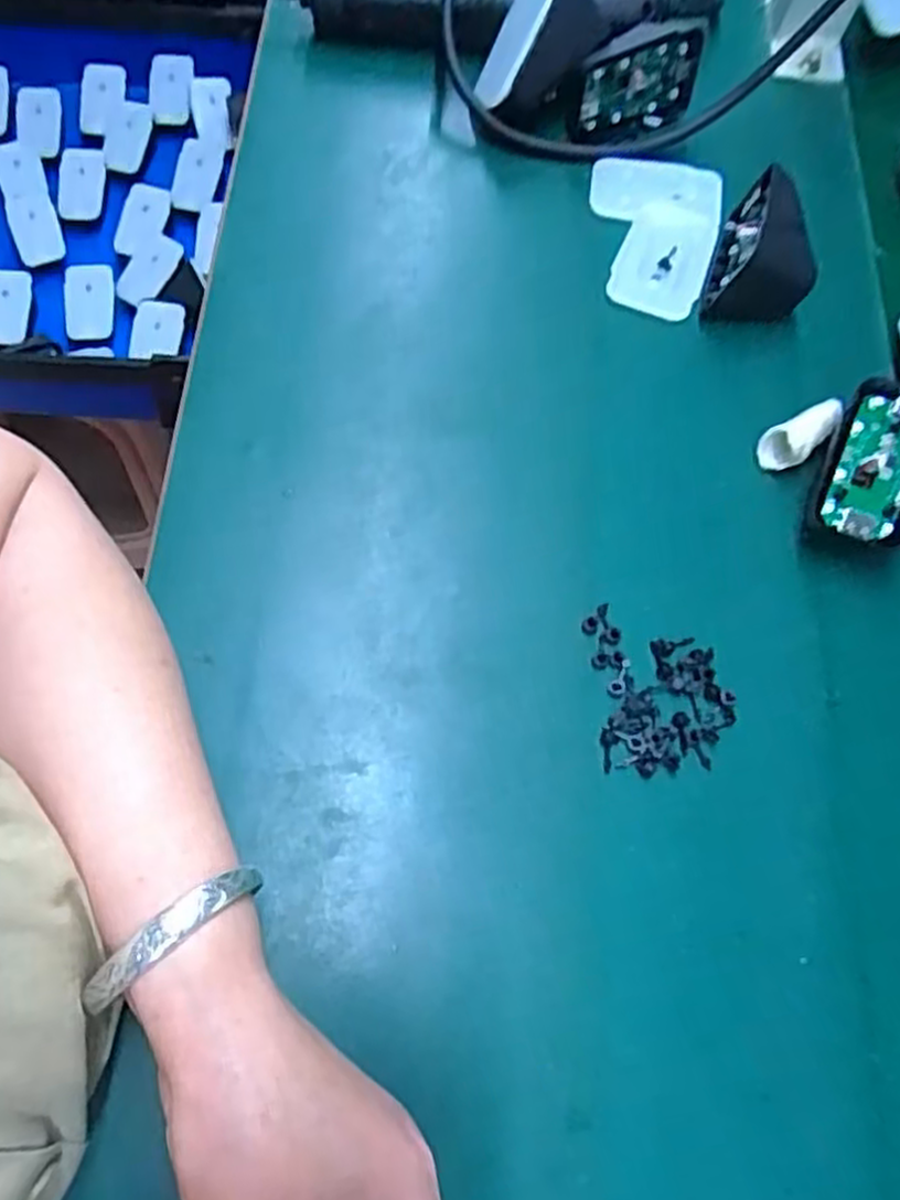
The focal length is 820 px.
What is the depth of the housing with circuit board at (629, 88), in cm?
44.7
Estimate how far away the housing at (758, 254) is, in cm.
40.9
